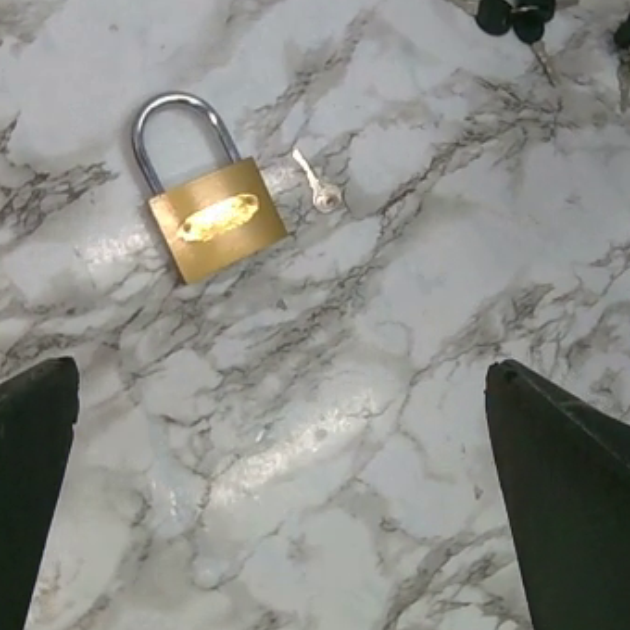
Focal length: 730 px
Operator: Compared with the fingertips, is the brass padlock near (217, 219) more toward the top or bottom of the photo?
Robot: top
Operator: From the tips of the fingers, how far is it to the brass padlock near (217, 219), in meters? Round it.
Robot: 0.26 m
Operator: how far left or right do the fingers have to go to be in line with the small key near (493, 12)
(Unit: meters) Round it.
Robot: right: 0.13 m
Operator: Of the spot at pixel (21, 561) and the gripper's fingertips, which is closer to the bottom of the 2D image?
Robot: the spot at pixel (21, 561)
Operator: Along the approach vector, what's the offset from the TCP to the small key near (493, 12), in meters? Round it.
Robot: 0.39 m
